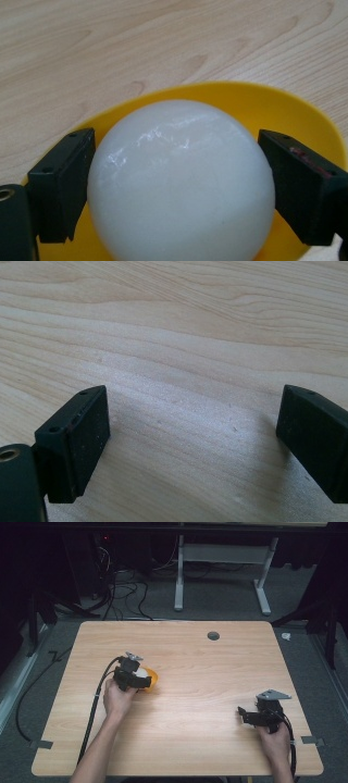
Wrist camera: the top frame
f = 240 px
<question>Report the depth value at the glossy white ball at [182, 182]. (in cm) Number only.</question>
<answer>6.8</answer>
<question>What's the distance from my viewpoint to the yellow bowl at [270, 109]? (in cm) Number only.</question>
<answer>10.7</answer>
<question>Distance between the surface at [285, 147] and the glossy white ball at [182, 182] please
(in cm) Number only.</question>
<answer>3.9</answer>
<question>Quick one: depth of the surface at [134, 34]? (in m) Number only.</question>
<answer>0.181</answer>
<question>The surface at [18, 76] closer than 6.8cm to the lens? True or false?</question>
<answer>False</answer>
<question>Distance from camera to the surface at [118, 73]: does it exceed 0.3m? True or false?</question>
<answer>False</answer>
